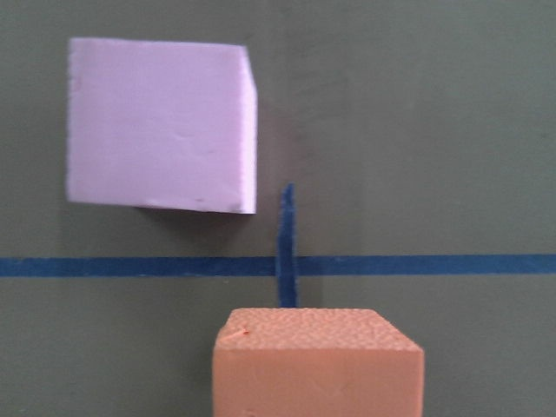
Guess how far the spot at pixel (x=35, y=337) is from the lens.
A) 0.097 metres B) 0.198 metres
B
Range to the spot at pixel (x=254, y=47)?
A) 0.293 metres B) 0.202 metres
B
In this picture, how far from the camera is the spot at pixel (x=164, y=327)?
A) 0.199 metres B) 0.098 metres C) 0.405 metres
A
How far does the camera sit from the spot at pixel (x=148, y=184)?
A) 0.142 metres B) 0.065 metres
A
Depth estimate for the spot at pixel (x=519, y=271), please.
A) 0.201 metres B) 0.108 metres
A
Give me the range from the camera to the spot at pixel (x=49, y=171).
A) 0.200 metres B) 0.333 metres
A
